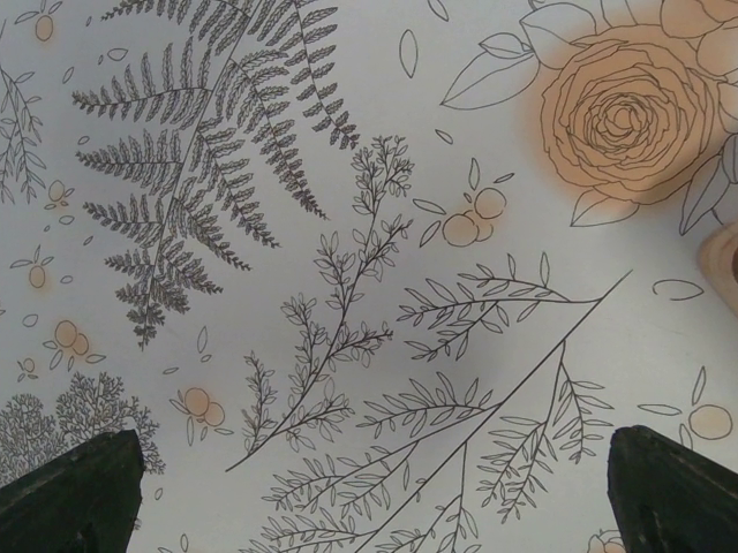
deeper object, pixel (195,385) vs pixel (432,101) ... pixel (195,385)
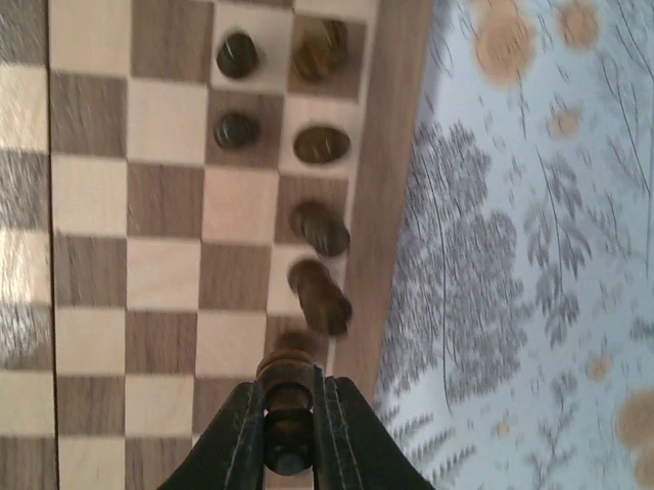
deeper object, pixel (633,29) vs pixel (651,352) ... pixel (651,352)
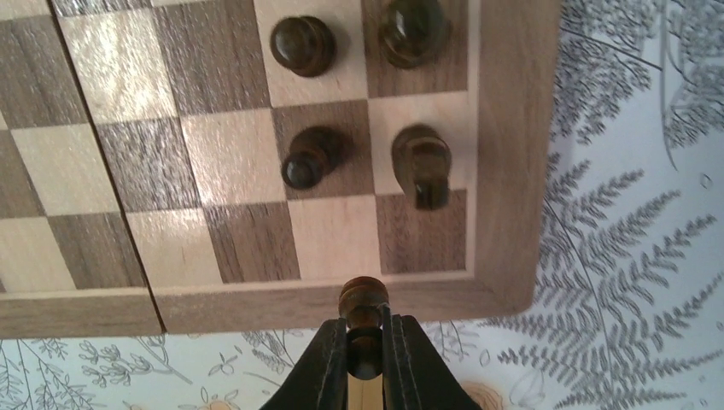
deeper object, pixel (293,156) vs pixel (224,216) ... pixel (224,216)
